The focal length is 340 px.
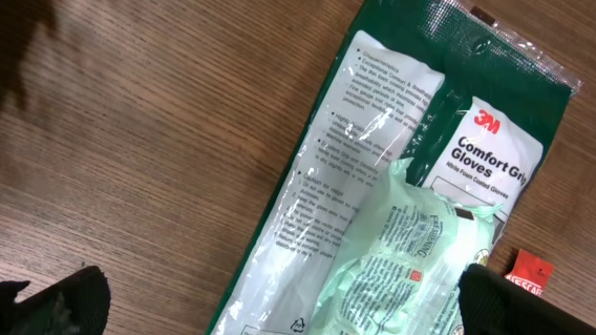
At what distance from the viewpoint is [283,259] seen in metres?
0.184

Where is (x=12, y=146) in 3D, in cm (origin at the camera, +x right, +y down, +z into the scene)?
(-13.9, -1.0, 15.9)

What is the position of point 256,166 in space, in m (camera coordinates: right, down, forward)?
(-0.022, -0.001, 0.180)

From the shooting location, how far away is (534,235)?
0.213 metres

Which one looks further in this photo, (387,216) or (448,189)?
(448,189)

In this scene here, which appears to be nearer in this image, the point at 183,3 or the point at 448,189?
the point at 183,3

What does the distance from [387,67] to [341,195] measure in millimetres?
72

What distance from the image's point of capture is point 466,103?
18.8cm

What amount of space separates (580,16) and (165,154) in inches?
9.85

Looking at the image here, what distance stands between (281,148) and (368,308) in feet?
0.292

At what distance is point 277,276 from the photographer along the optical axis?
18.4cm

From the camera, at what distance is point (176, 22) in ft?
0.546

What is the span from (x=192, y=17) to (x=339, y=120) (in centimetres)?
9.1

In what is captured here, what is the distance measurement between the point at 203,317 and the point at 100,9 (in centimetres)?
16.6

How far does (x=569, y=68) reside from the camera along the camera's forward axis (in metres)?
0.206

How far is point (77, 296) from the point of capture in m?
0.074

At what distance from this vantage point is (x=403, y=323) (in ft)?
0.525

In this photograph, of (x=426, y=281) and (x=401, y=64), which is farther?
(x=401, y=64)

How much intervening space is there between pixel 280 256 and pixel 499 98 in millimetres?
151

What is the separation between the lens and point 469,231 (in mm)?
157

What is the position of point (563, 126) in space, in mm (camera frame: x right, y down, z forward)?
(160, -25, 209)
